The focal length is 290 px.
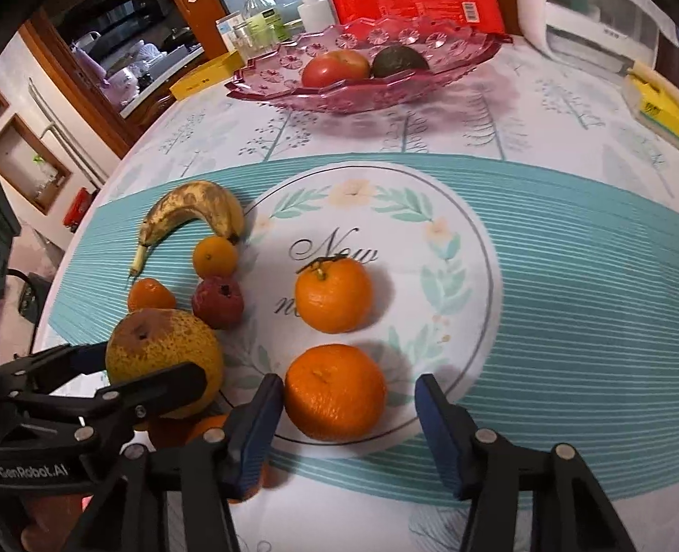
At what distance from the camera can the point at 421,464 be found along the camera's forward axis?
0.111 meters

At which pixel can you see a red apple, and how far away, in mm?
[335, 69], 213 mm

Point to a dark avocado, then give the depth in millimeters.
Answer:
[401, 62], 205 millimeters

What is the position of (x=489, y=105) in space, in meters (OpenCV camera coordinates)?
(0.149, -0.178, 0.225)

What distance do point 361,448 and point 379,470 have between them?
15 mm

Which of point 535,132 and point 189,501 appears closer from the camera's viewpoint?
point 189,501

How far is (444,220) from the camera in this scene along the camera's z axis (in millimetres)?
172

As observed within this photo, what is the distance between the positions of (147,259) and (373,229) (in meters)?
0.224

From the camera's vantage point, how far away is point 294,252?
0.622 feet

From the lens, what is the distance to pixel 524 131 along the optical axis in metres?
0.197

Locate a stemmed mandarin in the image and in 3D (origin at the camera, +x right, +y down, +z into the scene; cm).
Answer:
(334, 295), at (-0.2, 0.9, 13.2)

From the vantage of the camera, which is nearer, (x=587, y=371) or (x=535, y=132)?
(x=587, y=371)

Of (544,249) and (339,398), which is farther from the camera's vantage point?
(544,249)

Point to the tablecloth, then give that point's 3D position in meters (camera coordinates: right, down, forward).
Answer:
(583, 287), at (0.146, 0.002, 0.126)

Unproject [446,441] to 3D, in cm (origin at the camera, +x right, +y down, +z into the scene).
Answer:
(3.3, 5.0, 7.3)

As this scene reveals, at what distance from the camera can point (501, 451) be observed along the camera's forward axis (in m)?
0.060

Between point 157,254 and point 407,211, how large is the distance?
0.750 ft

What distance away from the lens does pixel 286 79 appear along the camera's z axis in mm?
289

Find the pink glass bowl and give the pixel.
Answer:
(442, 83)

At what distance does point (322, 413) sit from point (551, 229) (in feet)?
0.576

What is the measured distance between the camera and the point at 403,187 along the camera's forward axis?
19.3cm

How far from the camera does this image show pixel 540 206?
15.9cm
